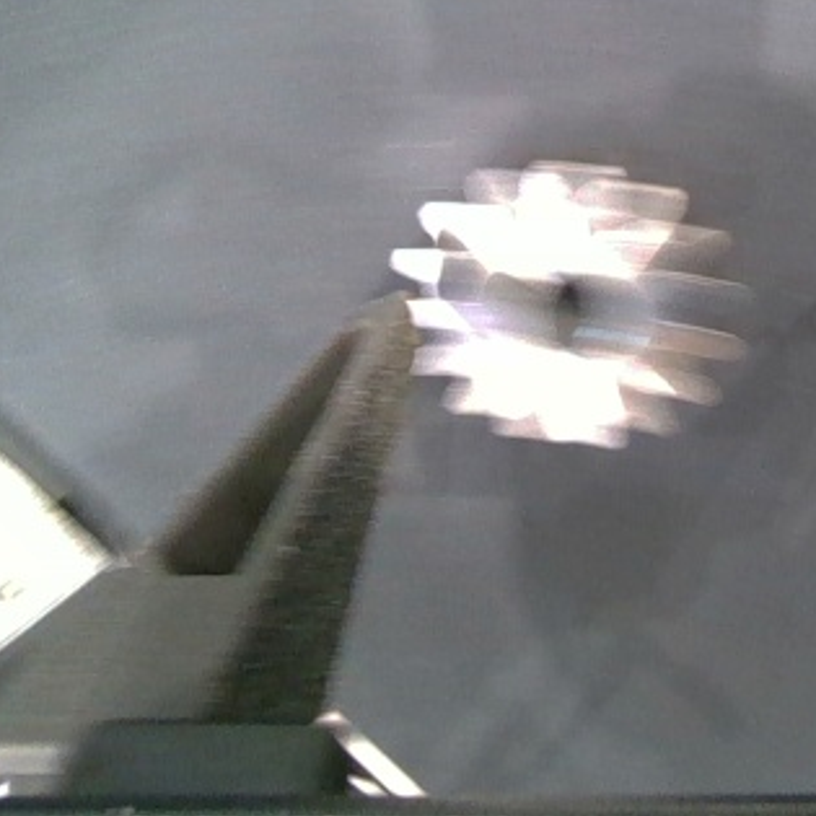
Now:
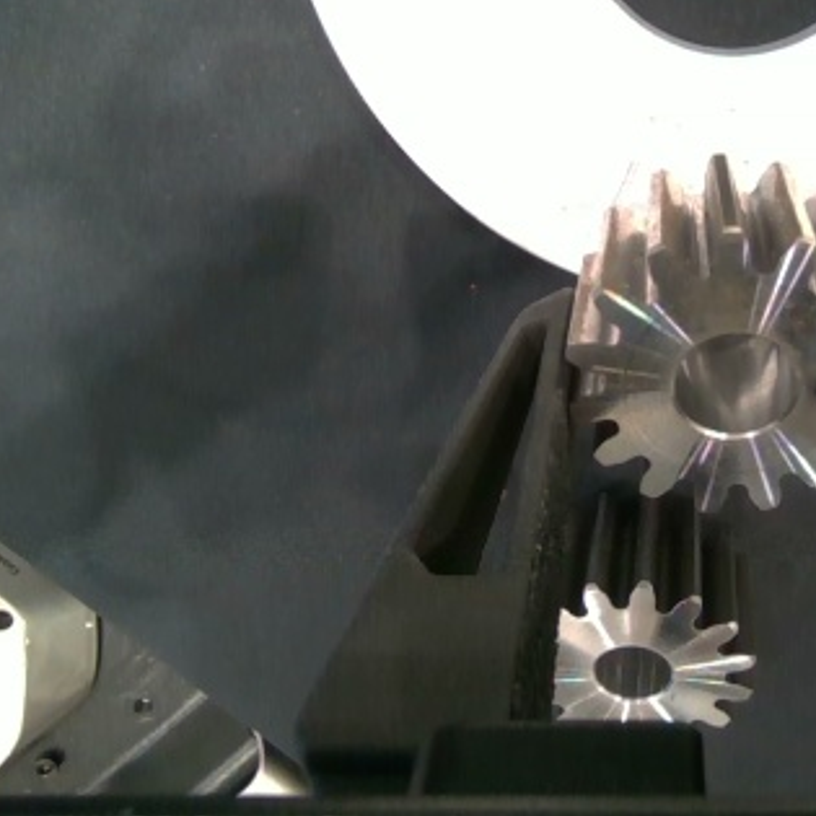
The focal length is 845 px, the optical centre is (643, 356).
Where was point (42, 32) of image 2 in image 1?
out of view
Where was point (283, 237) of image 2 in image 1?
out of view
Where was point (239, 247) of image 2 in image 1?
out of view
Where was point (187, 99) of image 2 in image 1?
out of view
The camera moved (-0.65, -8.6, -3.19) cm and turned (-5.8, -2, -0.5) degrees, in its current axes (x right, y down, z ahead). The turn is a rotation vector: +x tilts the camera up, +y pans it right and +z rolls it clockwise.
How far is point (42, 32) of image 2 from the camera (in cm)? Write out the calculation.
Same point in image 1: out of view, so can't triangulate
Depth ≈ 14.5 cm
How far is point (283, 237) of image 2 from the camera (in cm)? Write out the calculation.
Same point in image 1: out of view, so can't triangulate
Depth ≈ 16.1 cm
